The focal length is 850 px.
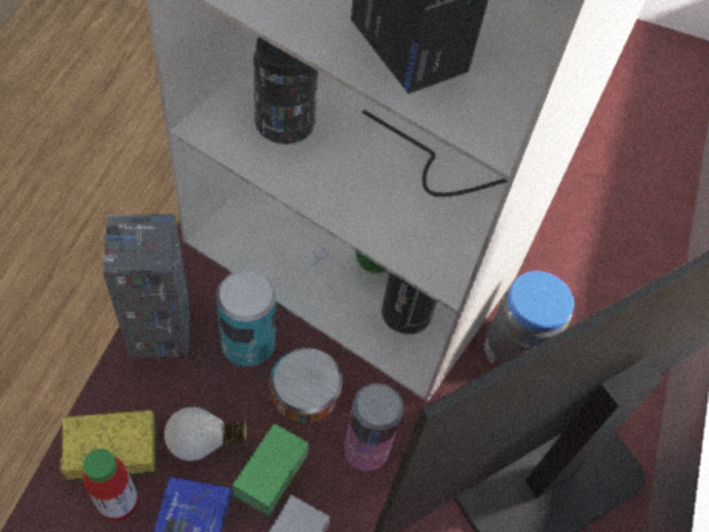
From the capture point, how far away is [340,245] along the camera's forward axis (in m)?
1.14

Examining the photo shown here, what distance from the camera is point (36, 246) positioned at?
1959mm

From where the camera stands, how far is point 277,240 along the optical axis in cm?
113.5

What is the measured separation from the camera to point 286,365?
1.00 metres

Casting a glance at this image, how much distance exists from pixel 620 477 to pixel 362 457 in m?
0.31

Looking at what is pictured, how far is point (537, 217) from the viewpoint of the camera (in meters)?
0.97

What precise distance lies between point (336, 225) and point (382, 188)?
2.84 inches

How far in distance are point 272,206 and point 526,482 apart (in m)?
0.49

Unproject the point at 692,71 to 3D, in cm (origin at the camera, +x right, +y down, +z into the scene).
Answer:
(55.9, -32.2, 139.4)

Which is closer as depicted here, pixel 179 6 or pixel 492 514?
pixel 179 6

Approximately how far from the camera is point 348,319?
107.9cm

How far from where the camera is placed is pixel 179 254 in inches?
37.55

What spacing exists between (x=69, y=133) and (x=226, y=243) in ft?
3.91

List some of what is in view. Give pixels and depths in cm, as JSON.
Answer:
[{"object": "block", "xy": [297, 531], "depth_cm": 88.7}, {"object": "jar", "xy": [528, 315], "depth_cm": 95.7}, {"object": "monitor", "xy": [592, 392], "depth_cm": 77.3}, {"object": "bottle", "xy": [109, 485], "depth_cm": 84.4}]

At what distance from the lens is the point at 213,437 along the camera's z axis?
938 millimetres

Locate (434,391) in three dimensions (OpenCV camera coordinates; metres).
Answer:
(0.098, 0.154, 1.035)
